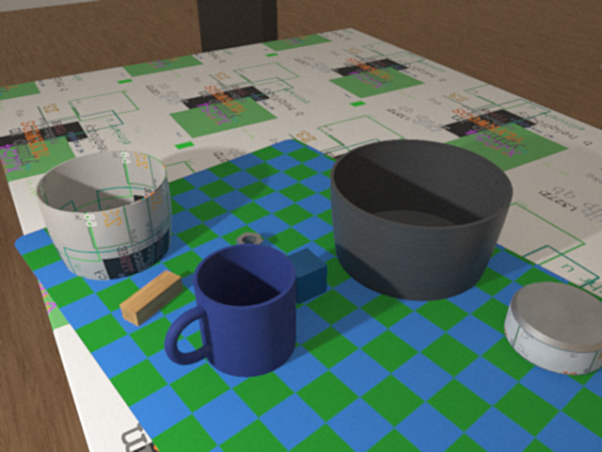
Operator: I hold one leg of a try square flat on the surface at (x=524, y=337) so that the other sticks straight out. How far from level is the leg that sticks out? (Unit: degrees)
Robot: 1
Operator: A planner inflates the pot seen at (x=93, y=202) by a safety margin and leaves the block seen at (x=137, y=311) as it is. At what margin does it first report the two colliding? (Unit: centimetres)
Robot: 3.1
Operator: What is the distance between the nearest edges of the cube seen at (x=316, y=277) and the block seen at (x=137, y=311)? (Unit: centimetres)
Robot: 9.5
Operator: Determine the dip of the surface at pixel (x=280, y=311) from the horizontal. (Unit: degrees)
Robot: 90
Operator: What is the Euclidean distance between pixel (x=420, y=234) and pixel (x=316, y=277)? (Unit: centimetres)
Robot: 10.9
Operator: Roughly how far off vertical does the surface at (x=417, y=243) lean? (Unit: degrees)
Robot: 3
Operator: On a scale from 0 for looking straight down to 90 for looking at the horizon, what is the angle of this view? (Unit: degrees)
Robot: 55
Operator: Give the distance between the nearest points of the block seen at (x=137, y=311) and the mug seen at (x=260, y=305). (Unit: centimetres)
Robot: 5.5
